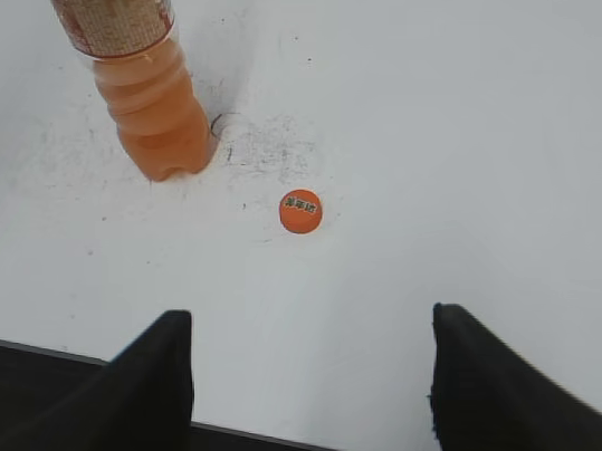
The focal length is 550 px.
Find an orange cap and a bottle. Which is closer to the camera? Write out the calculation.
Orange cap: pixel (299, 209), depth ~ 36.1 cm
Bottle: pixel (123, 28), depth ~ 28.0 cm
Depths: 28.0 < 36.1
Answer: bottle
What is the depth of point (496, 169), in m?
0.39
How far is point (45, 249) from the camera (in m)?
0.36
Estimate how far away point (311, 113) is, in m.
0.42
